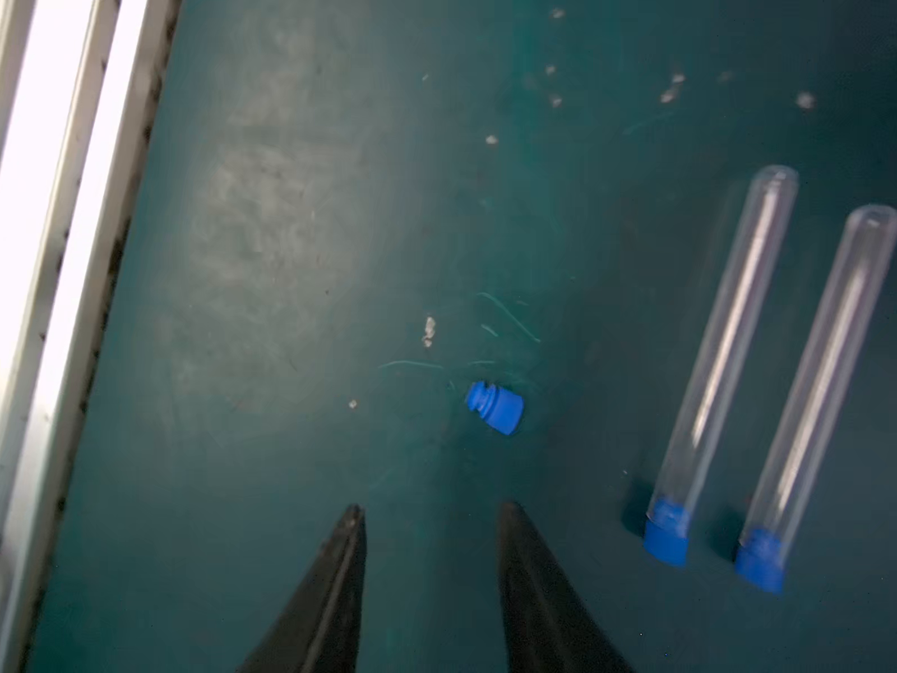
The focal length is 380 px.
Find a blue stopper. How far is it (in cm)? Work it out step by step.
Pixel: (499, 405)
Opposite edges: (468, 393), (519, 419)
Apparent size = √((519 - 468)² + (419 - 393)²) = 57 px
Real size ≈ 2.4 cm
Distance = focal length · real size / apparent size = 380 · 2.4 / 57 = 16.0 cm
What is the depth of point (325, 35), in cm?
15.1
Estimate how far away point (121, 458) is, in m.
0.15
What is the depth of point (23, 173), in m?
0.15
